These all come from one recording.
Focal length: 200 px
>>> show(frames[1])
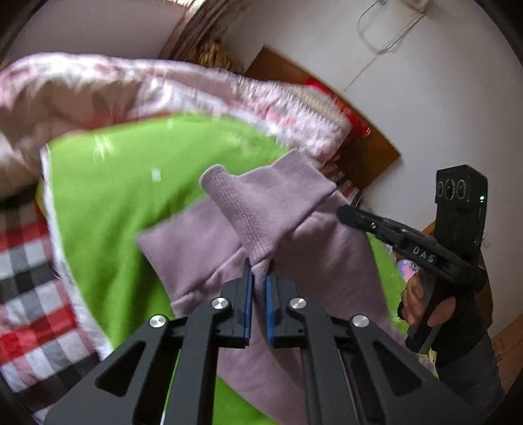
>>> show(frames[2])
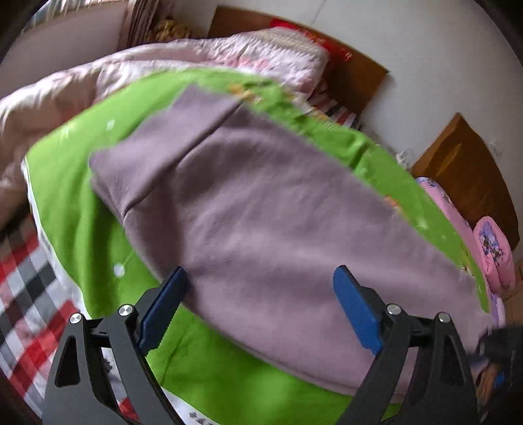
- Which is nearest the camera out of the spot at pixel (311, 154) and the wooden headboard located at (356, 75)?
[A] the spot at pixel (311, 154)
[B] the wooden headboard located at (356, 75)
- A
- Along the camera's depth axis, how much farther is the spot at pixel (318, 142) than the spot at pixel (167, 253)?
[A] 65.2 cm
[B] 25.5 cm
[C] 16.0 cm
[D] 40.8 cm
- C
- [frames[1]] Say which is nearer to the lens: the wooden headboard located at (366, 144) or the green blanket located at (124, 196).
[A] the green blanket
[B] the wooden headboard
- A
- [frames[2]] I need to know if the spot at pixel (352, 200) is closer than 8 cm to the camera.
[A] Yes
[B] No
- B
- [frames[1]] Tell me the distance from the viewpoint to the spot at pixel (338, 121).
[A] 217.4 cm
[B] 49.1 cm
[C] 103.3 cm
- C
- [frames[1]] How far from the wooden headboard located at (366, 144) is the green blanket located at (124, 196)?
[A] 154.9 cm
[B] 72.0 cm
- A
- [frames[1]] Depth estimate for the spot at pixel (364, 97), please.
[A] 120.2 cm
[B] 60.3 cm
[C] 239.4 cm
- A
